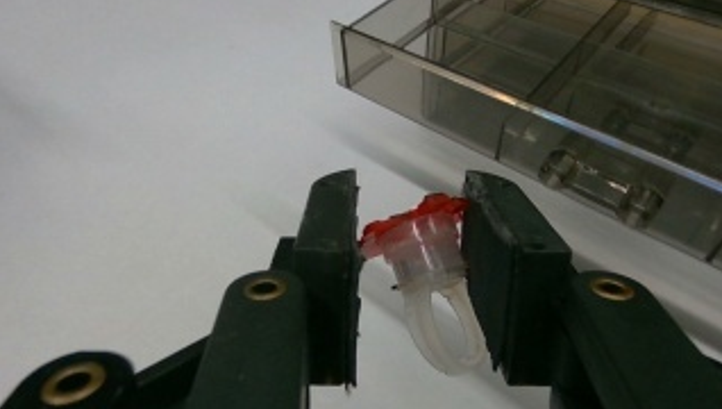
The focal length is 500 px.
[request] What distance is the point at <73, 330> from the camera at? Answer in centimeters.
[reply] 21.1 cm
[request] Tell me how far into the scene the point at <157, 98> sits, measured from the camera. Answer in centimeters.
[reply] 32.4 cm
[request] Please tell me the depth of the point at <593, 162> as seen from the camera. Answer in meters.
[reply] 0.148 m
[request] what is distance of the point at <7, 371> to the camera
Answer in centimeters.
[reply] 20.0 cm
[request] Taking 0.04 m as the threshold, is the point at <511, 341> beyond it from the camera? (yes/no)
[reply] yes
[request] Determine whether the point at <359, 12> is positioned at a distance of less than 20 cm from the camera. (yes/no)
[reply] no
